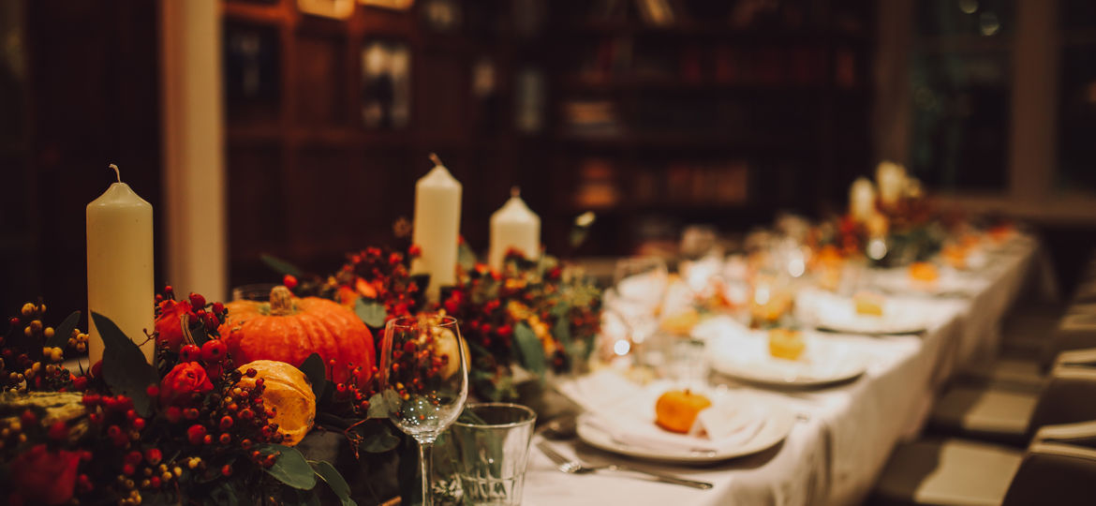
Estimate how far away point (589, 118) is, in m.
5.770
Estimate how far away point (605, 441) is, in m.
1.194
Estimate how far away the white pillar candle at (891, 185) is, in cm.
411.7
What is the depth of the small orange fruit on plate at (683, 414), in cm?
123.8
